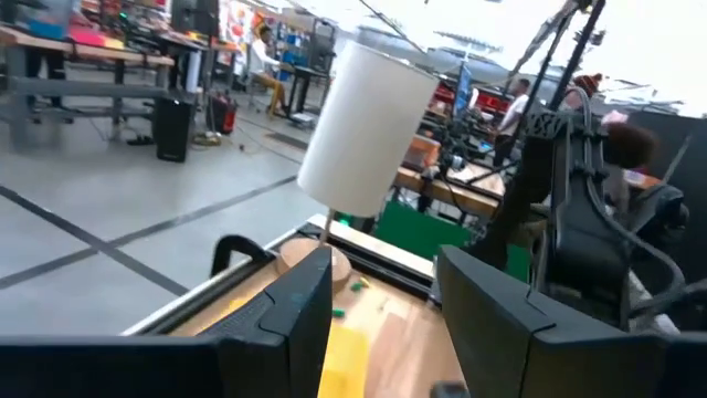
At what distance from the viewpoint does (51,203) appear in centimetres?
218.5

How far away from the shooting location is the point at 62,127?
3.333 meters

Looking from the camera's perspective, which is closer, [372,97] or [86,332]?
[372,97]

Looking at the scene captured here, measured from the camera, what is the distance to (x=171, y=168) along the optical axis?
126.62 inches

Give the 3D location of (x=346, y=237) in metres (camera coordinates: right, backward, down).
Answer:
(-0.023, -0.864, 0.085)

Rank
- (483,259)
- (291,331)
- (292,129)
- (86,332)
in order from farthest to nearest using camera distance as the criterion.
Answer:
(292,129) > (86,332) > (483,259) > (291,331)

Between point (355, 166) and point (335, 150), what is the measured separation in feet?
0.128

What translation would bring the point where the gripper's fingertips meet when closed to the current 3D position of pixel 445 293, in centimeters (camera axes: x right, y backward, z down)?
(1.4, 1.3, 0.6)

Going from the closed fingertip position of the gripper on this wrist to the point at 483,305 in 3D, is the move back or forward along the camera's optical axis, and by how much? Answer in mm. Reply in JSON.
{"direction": "back", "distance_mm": 34}

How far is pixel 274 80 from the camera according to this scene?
5.699 meters

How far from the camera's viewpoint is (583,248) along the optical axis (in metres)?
0.325

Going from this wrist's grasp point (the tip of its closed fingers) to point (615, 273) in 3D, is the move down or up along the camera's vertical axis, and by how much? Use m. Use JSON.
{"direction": "down", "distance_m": 0.045}

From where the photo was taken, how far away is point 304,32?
18.105 ft

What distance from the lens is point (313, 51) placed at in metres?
5.521

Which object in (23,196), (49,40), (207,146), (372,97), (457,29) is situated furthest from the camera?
(457,29)

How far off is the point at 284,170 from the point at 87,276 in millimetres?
2465

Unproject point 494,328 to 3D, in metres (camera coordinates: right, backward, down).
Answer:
(0.028, -0.072, 0.026)

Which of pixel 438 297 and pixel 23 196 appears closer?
pixel 438 297

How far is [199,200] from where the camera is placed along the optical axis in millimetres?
2774

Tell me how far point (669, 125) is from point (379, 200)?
4.109 meters

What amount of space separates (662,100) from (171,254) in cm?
528.4

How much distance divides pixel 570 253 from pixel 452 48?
205.48 inches

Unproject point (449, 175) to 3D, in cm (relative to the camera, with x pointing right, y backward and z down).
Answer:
(48.4, -185.8, -13.9)

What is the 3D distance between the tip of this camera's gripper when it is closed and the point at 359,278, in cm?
63.7

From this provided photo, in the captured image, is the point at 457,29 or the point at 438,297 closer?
the point at 438,297

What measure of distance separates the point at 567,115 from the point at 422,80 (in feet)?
0.643

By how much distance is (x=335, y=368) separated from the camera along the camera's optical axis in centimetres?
48.6
